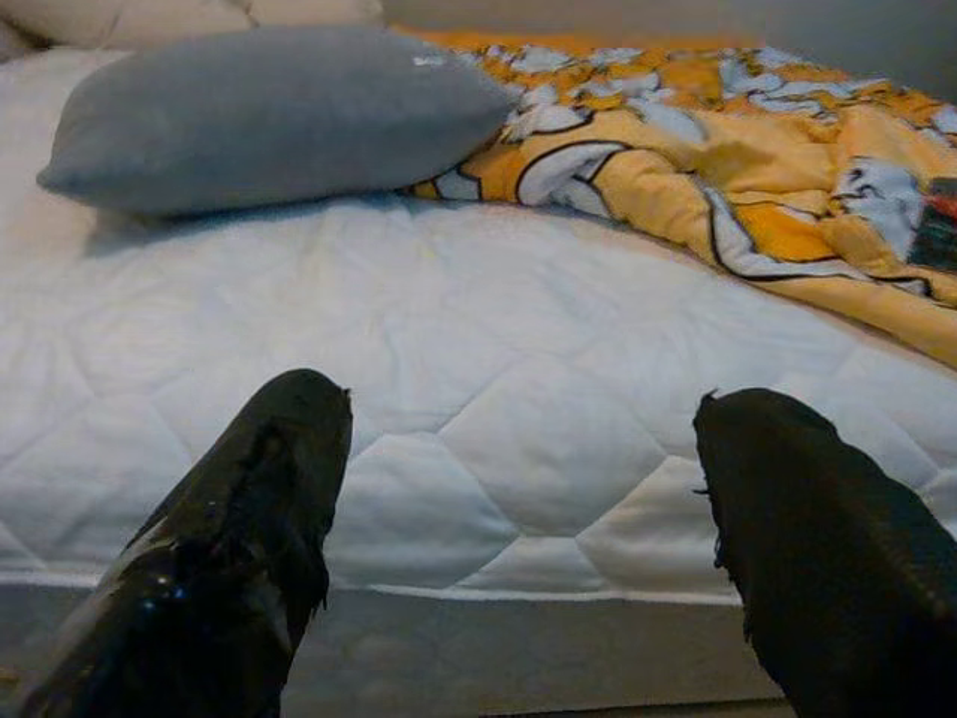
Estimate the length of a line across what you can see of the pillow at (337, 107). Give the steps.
True size ≈ 38.9 cm
Endpoints: (54, 142), (501, 87)
Size in pixels = √((501 - 54)² + (142 - 87)²) = 450 px
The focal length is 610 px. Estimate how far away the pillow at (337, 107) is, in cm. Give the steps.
Depth = focal length · true size / size in pixels = 610 · 38.9 / 450 = 52.7 cm
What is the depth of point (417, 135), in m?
0.572
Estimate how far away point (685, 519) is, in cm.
38.7
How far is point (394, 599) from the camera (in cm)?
39.7
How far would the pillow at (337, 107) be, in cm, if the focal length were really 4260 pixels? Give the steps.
Depth = focal length · true size / size in pixels = 4260 · 38.9 / 450 = 368.3 cm
